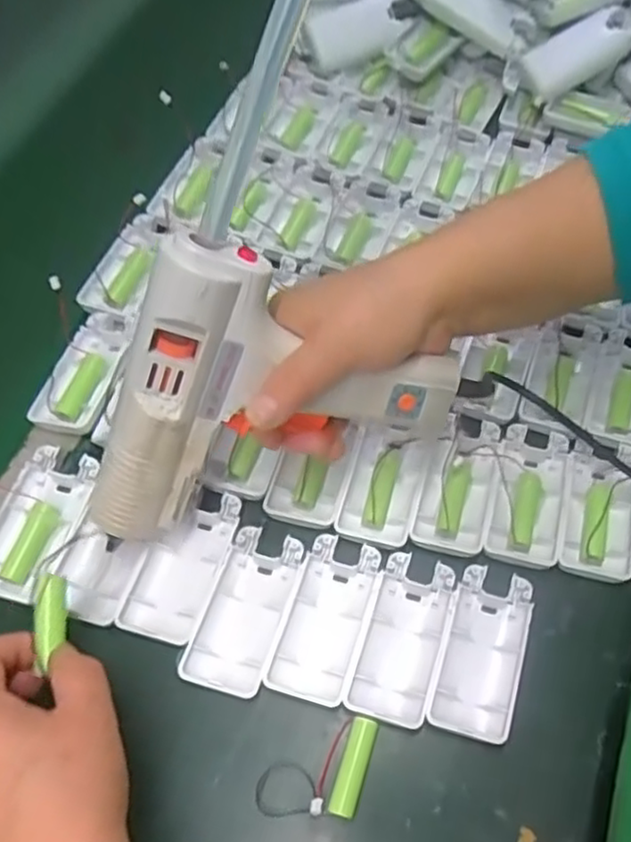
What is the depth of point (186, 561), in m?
0.397
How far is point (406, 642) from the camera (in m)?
0.381
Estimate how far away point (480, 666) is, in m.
0.380
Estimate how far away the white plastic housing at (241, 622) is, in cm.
39.0
